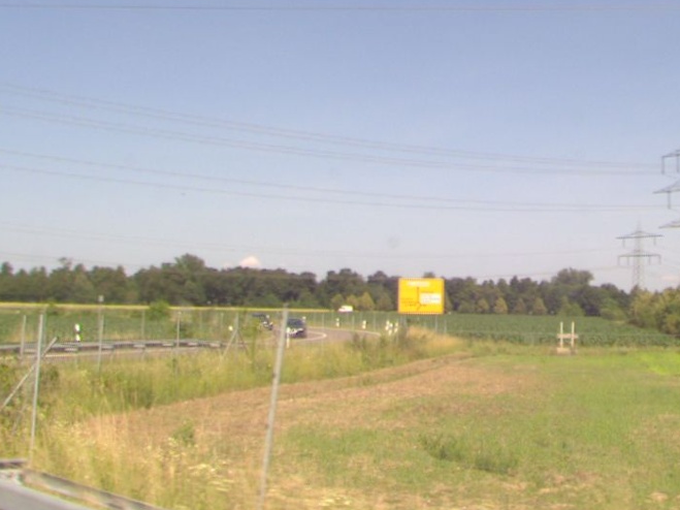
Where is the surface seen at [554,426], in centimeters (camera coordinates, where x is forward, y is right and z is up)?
(2254, 487, -375)

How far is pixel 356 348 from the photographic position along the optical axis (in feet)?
167

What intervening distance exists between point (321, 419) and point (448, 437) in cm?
442

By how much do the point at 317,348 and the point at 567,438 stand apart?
25147 mm

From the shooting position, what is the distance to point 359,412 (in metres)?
25.5

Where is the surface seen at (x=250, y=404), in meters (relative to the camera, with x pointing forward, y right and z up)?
(28.31, -2.33, -3.88)

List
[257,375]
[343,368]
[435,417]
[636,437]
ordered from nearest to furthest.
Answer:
[636,437]
[435,417]
[257,375]
[343,368]

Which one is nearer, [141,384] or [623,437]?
[623,437]

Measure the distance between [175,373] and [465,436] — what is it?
1415 cm

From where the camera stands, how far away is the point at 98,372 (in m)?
26.2

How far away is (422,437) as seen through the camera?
1851 centimetres

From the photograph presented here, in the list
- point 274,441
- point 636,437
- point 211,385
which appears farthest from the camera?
point 211,385

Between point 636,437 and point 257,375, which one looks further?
point 257,375

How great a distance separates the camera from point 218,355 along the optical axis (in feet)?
112

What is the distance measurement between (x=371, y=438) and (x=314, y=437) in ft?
3.65

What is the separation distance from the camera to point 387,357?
53484 mm

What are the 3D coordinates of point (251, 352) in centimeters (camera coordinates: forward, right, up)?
(3673, -300, -330)

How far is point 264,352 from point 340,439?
20.6 metres

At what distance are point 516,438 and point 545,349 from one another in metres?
52.9

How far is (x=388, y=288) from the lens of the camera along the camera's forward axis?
80.3 m

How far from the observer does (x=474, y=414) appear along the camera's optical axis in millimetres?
25426

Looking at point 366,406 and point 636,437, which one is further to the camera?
point 366,406

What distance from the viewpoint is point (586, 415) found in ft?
84.3
